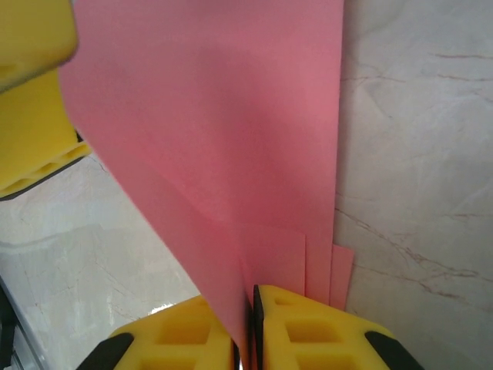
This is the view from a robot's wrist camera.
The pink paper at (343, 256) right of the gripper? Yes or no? yes
